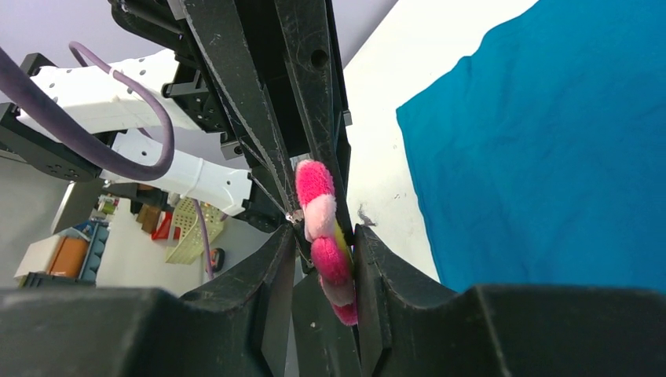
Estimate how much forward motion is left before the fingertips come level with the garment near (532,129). It's 193mm.
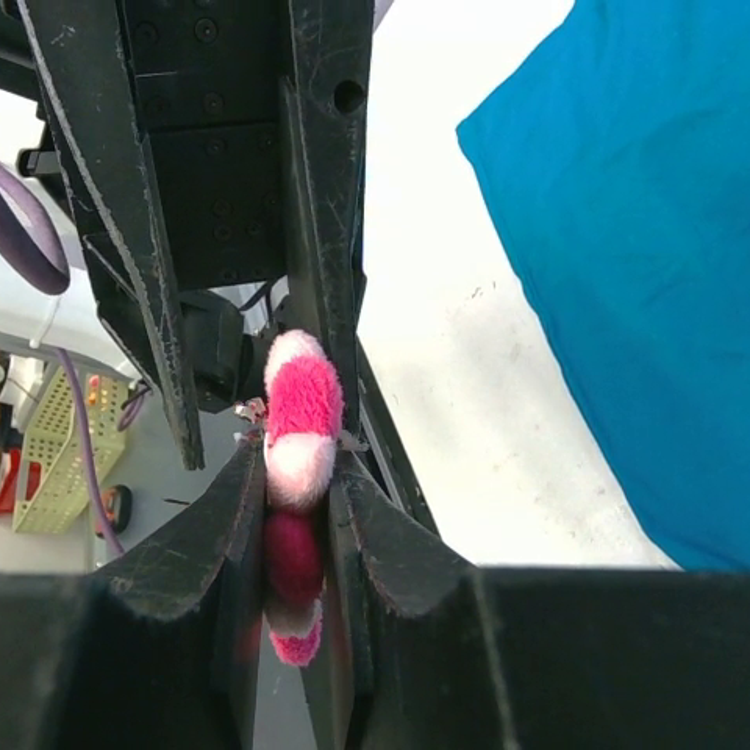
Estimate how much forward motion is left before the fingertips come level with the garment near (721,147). It's 222mm.
